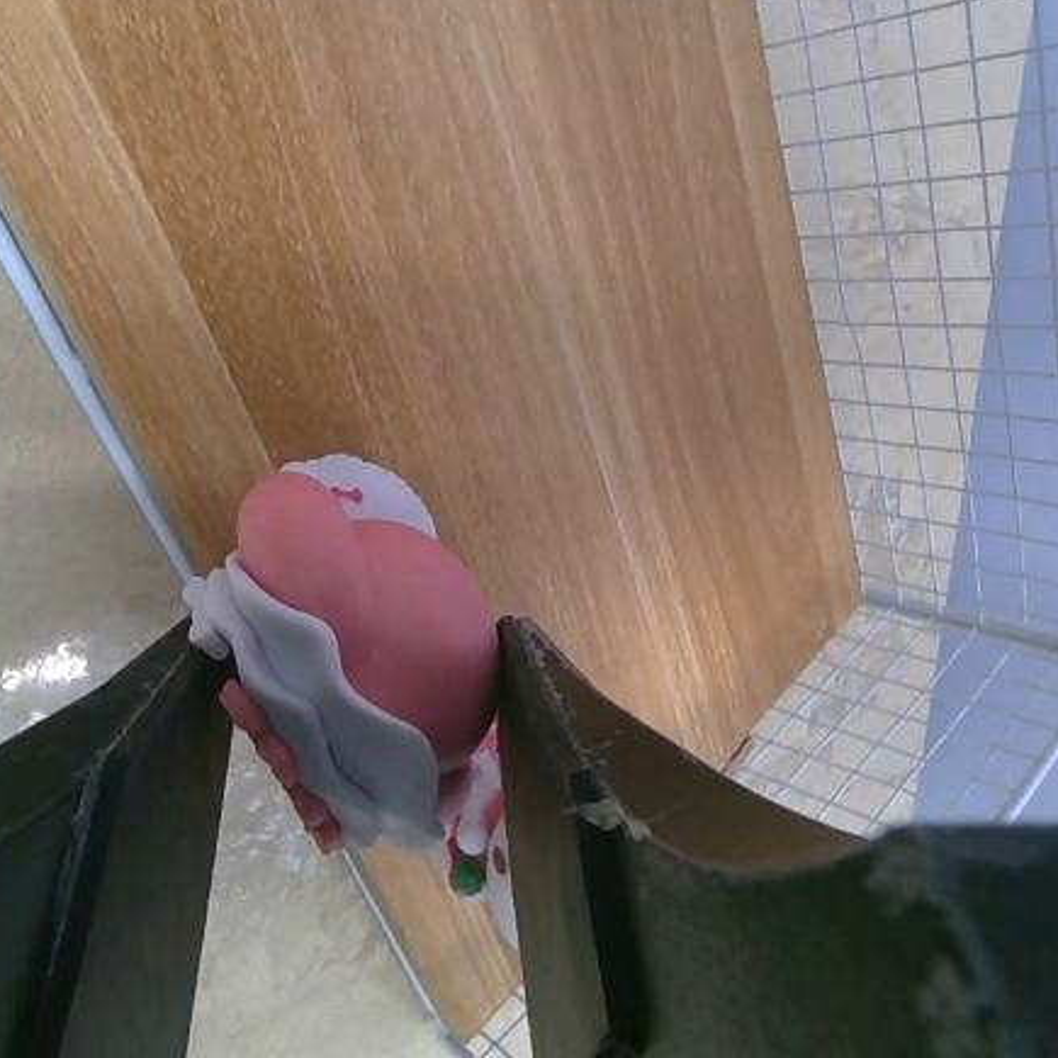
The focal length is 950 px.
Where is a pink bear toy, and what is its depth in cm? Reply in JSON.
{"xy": [356, 626], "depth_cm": 12.7}
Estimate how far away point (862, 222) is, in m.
0.262
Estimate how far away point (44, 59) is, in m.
0.142
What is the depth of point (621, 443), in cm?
23.1
